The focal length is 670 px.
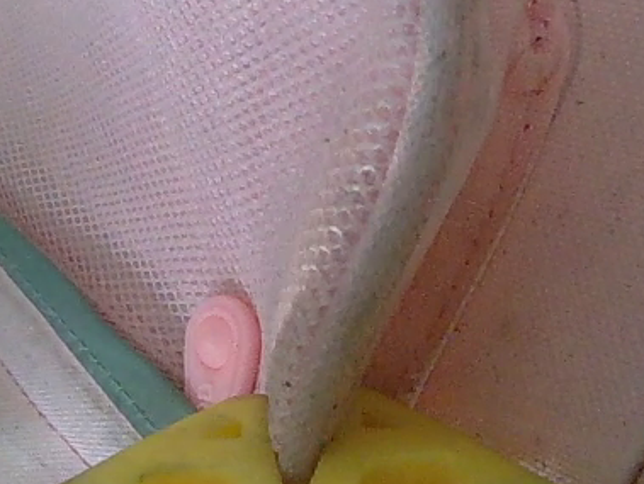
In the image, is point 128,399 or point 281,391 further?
point 128,399

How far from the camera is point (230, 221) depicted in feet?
0.325

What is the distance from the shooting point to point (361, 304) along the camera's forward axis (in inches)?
3.04

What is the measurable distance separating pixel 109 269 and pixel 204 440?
0.052 meters

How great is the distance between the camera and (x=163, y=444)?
0.254 feet

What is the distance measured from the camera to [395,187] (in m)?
0.074

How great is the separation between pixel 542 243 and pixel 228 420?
0.064 meters

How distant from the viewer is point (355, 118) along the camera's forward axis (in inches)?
3.09

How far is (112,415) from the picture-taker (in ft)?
0.378

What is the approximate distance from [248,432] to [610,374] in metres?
0.067

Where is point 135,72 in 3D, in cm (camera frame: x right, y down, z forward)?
(-3.2, -2.9, 11.0)

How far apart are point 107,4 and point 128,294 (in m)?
0.052

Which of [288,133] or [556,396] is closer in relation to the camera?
[288,133]

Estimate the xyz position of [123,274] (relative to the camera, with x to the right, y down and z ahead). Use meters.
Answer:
(-0.035, 0.006, 0.117)

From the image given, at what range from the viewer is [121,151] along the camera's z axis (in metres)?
0.115

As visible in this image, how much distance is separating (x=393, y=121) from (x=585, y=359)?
6.6 cm

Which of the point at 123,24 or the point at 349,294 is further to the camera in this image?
the point at 123,24

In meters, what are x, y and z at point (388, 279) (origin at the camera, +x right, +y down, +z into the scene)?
(0.007, 0.004, 0.077)

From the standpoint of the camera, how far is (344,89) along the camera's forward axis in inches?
3.18

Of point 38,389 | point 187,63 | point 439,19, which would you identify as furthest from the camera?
point 38,389

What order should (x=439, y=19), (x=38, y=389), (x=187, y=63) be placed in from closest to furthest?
(x=439, y=19), (x=187, y=63), (x=38, y=389)

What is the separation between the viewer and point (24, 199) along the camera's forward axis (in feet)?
0.442
